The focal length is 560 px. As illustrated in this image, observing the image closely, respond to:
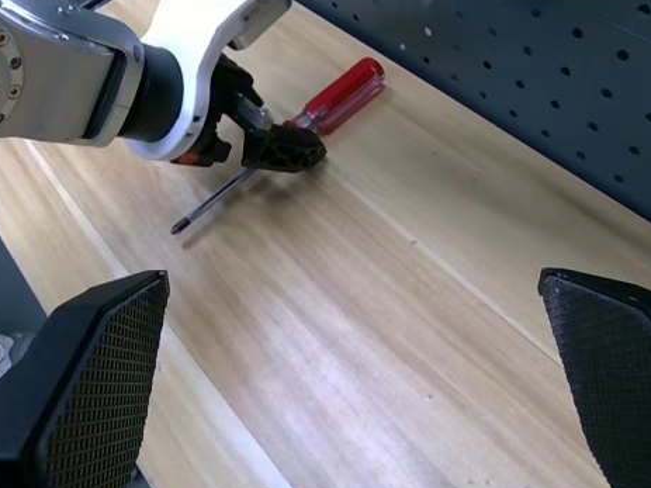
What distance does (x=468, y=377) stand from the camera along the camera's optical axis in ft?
0.898

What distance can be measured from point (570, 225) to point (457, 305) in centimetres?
7.9

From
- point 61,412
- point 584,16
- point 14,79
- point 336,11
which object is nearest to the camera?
point 61,412

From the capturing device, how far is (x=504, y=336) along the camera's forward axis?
28.2cm

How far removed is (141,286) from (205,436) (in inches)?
8.18

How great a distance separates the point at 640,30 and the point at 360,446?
0.221 metres

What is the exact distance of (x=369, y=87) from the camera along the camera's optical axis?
37.9 centimetres

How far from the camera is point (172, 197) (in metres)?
0.361

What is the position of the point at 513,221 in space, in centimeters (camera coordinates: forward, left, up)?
(31.4, -10.5, 1.3)

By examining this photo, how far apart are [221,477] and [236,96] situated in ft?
0.644

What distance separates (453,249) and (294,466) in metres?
0.142

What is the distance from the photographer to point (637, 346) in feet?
0.252

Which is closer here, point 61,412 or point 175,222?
point 61,412

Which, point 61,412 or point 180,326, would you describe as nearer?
point 61,412

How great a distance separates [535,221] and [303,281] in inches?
5.25

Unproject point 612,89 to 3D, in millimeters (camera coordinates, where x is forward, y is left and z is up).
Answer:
(269, -137, 74)

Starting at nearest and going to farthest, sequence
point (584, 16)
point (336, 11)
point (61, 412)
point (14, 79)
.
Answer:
point (61, 412)
point (14, 79)
point (584, 16)
point (336, 11)

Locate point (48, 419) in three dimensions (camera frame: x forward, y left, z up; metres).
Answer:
(0.059, 0.030, -0.019)

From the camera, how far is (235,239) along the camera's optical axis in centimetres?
33.6

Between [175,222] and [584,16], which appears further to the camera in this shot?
[175,222]

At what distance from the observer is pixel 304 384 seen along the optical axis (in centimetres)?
28.2

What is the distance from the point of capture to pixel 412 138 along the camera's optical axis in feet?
1.173

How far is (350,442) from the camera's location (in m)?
0.265
